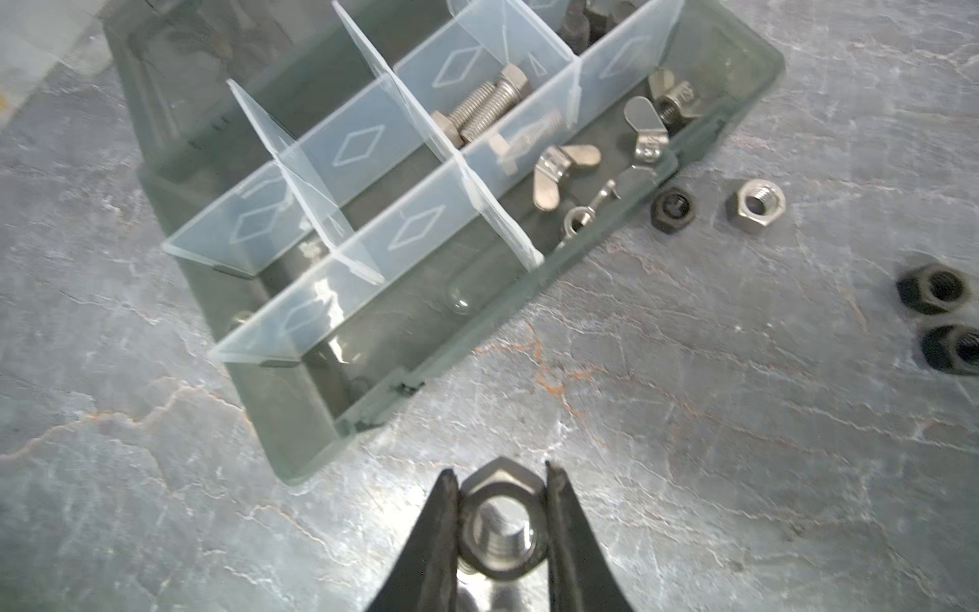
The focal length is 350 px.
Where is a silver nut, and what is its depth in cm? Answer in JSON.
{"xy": [756, 205], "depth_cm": 19.4}
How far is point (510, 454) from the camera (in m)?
0.188
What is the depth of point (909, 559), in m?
0.157
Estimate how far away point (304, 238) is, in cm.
23.0
